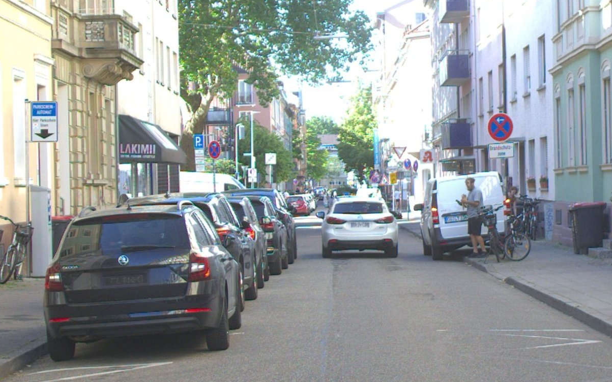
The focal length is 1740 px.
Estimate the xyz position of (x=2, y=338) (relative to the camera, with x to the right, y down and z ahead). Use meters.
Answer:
(-3.32, 1.61, 19.17)

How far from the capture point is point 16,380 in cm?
1573

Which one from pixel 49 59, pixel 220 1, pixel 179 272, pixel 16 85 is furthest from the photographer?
pixel 220 1

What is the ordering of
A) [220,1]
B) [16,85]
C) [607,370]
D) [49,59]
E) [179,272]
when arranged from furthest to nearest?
[220,1] > [49,59] > [16,85] > [179,272] > [607,370]

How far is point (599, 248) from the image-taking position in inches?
1397

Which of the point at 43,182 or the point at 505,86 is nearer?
the point at 43,182

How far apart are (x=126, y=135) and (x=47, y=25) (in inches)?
444

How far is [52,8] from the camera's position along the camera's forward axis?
115 ft

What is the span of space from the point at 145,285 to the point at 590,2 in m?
24.8

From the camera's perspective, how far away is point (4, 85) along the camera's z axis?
3043cm

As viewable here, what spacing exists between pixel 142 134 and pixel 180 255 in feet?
101

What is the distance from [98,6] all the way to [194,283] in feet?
82.1

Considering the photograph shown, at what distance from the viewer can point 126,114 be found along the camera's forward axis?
4561cm

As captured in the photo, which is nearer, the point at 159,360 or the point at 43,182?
the point at 159,360

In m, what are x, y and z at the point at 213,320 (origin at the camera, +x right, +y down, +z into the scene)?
(-0.85, 1.20, 16.25)

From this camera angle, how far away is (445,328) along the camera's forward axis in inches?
783

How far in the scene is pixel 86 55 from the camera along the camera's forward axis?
38.1m

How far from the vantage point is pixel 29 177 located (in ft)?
105

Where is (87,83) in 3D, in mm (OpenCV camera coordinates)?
(-4844, -2373, 38956)

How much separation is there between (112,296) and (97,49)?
940 inches

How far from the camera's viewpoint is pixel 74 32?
123 ft

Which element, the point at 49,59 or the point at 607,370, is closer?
the point at 607,370

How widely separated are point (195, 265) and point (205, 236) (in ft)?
1.33
